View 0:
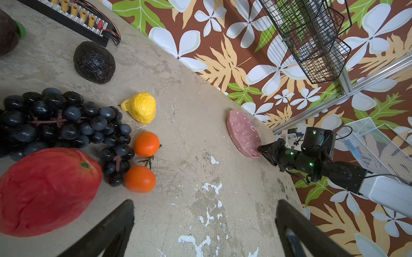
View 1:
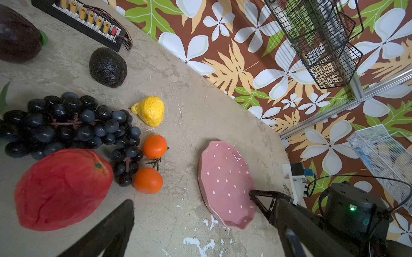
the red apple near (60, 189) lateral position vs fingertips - 13 cm left
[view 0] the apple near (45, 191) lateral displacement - 13 cm left
